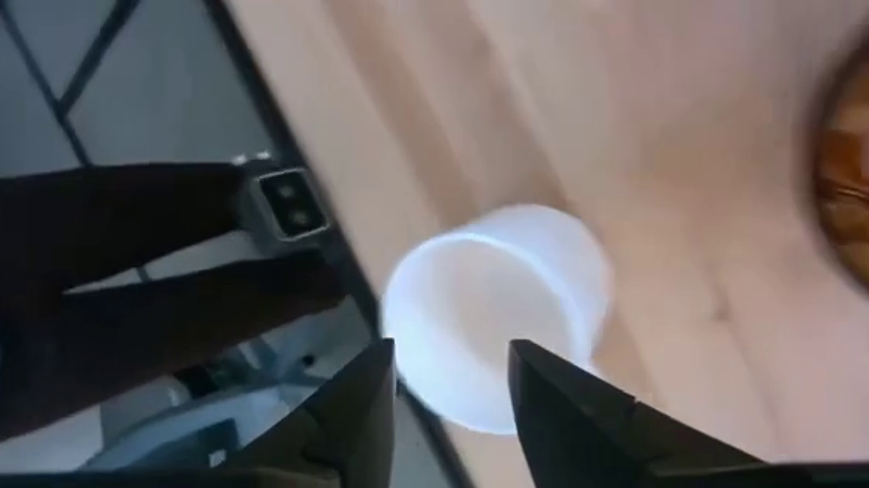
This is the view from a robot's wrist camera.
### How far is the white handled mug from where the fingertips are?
15.9 cm

